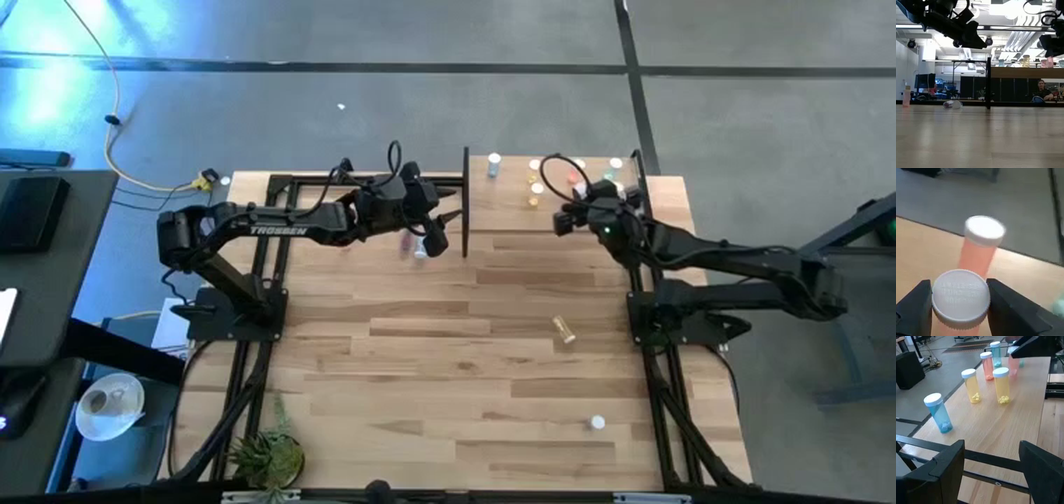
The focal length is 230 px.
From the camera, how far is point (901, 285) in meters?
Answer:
0.18
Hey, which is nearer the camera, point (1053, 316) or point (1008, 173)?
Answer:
point (1053, 316)
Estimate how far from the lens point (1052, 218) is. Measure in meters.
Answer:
2.43
